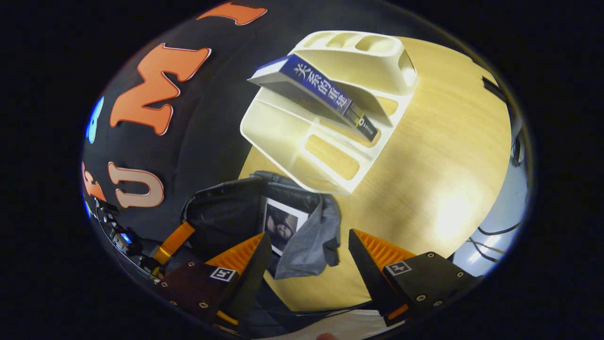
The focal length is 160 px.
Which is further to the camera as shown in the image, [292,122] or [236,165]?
[236,165]

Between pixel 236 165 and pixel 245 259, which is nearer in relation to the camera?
pixel 245 259

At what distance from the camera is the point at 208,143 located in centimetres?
53.3

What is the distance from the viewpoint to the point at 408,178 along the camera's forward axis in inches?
9.69

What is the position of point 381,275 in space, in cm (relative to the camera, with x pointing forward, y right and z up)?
(6.2, 4.8, -7.0)

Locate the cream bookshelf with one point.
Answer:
(302, 136)

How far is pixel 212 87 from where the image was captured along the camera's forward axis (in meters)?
0.345

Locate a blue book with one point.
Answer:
[326, 92]

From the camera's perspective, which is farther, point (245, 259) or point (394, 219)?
point (394, 219)

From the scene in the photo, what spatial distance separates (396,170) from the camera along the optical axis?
26.5 cm

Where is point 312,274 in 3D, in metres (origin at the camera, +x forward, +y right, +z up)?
(0.319, 0.026, -0.303)

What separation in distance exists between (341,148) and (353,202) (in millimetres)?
143

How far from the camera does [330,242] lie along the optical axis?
0.302m

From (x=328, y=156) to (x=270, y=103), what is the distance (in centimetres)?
19.8

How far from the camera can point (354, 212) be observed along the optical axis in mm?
313

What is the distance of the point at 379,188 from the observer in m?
0.286

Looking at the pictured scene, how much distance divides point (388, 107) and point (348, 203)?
262 mm

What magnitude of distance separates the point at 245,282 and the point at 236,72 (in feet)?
1.864

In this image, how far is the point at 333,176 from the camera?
0.351 metres

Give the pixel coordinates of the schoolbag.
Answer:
(221, 212)
